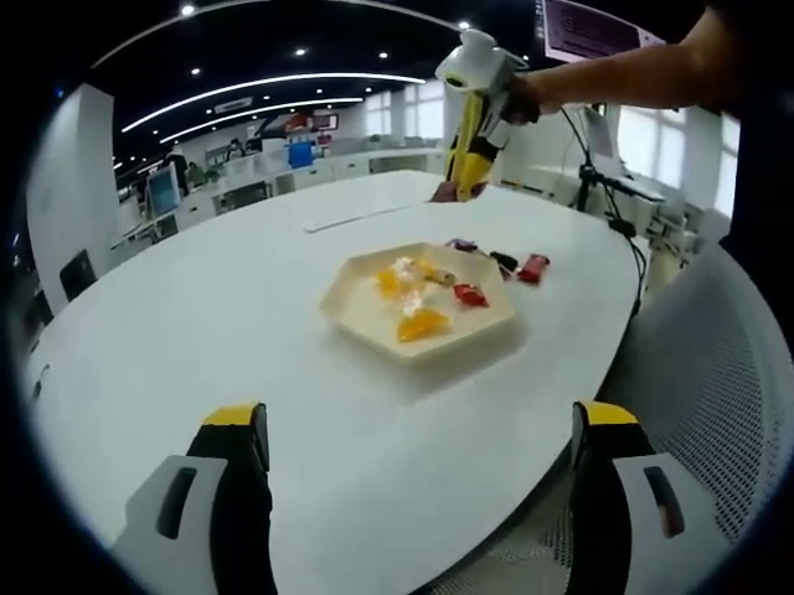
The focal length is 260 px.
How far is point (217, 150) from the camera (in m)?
4.098
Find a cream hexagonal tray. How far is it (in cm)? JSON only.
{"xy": [354, 304], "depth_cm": 31.0}
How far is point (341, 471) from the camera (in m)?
0.153
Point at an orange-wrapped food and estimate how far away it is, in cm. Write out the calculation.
Position in the image: (428, 322)
Opposite edges: (399, 328), (447, 317)
Apparent size = √((447 − 399)² + (328 − 317)²) = 49 px
Actual size ≈ 5.2 cm
Depth = focal length × actual size / apparent size = 260 × 5.2 / 49 = 27.6 cm
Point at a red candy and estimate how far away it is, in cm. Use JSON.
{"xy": [469, 294], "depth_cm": 29.7}
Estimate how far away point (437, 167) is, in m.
3.077
